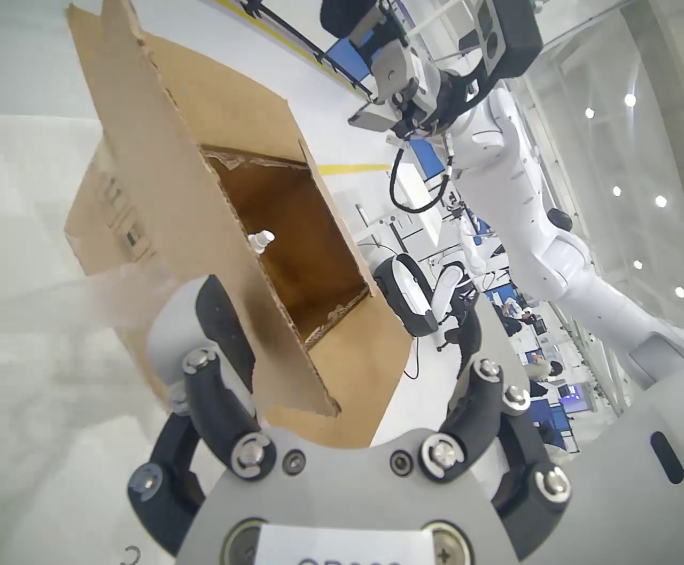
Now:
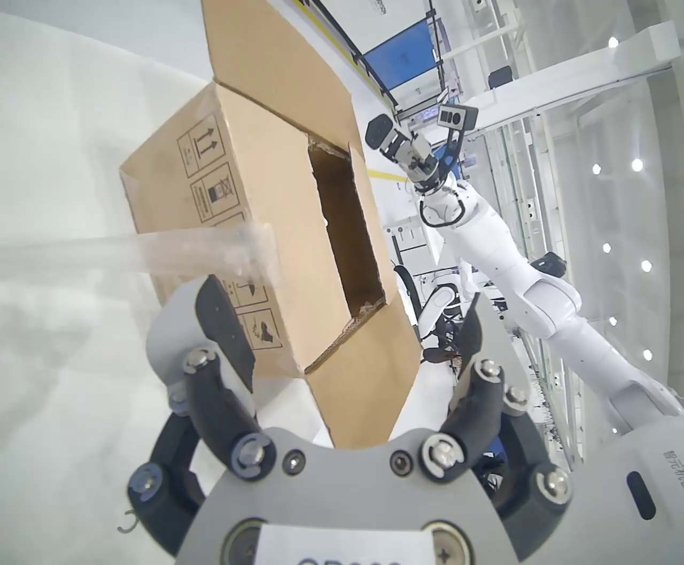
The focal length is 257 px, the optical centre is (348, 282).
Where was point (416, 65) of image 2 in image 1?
hidden
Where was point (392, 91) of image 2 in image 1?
[363, 81]
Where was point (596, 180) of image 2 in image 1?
[592, 124]
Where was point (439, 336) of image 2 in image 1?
[457, 316]
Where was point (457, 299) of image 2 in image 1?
[466, 276]
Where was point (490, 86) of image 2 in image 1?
[462, 53]
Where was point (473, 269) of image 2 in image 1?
[478, 240]
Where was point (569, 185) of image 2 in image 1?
[565, 135]
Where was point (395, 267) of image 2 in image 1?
[398, 256]
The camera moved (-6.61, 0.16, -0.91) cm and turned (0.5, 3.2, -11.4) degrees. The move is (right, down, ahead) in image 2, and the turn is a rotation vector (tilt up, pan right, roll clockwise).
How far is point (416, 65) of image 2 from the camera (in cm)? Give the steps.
In image 1: hidden, so can't triangulate
Estimated depth ≈ 371.5 cm
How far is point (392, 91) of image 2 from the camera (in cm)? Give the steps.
In image 1: (363, 81)
Lens distortion: too large to triangulate
Estimated depth ≈ 431.4 cm
